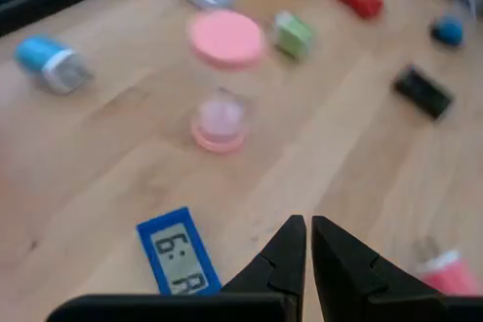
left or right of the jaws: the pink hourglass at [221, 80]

left

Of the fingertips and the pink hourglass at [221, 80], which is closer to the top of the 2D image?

the pink hourglass at [221, 80]

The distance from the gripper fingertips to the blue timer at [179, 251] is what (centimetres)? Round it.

12

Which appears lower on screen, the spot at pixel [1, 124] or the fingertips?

the fingertips

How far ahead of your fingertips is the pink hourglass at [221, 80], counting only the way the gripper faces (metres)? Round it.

0.21

